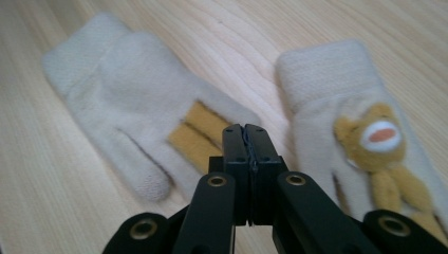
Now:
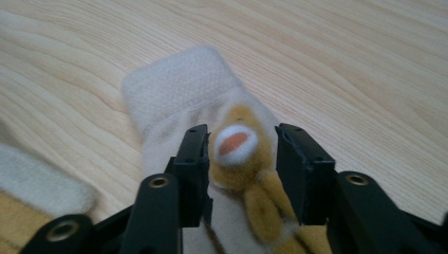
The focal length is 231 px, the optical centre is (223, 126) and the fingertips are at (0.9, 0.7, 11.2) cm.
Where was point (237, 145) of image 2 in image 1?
[386, 138]
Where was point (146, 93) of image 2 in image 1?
[303, 73]
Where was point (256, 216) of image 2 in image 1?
[384, 194]
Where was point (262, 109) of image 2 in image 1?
[399, 111]
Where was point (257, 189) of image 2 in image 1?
[386, 175]
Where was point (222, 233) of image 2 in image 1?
[353, 198]
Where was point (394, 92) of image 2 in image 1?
out of view
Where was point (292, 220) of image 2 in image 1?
[411, 207]
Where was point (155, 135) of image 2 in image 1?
[307, 110]
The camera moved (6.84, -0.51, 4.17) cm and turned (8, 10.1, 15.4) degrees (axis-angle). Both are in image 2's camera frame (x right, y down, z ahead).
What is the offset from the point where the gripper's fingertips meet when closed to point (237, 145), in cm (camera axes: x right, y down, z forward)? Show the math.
Same point in image 1: (386, 138)
Lens distortion: small
Without the rotation = (386, 138) rotated by (-8, -10.1, -15.4) degrees = (334, 133)
Parallax in x = 334 - 237 = 97 px
Pixels from centre = 334 - 223 = 111 px
Depth = (focal length * move right - pixels from centre * move ahead) / parallax = (231 * 6.84 - 111 * 4.17) / 97 = (1580.04 - 462.87) / 97 = 1117.17 / 97 = 11.5 cm
Right of the camera = (x - centre x) * depth / focal length = (237 - 223) * 11.5 / 231 = 0.7 cm
Down from the camera = (y - centre y) * depth / focal length = (145 - 126) * 11.5 / 231 = 0.9 cm
Offset = (right, down, depth) - fingertips = (0.7, 0.9, 11.5) - (0.9, 0.7, 11.2) = (-0.2, 0.2, 0.3) cm
Between the fingers? yes
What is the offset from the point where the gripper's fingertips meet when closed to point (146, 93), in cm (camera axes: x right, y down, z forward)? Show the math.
Same point in image 1: (303, 73)
Lens distortion: small
Without the rotation = (303, 73) rotated by (-8, -10.1, -15.4) degrees = (247, 94)
Parallax in x = 247 - 146 = 101 px
Pixels from centre = 247 - 223 = 24 px
Depth = (focal length * move right - pixels from centre * move ahead) / parallax = (231 * 6.84 - 24 * 4.17) / 101 = (1580.04 - 100.08) / 101 = 1479.96 / 101 = 14.7 cm
Right of the camera = (x - centre x) * depth / focal length = (146 - 223) * 14.7 / 231 = -4.9 cm
Down from the camera = (y - centre y) * depth / focal length = (93 - 126) * 14.7 / 231 = -2.1 cm
Offset = (right, down, depth) - fingertips = (-4.9, -2.1, 14.7) - (0.9, 0.7, 11.2) = (-5.8, -2.8, 3.5) cm
Between the fingers? no
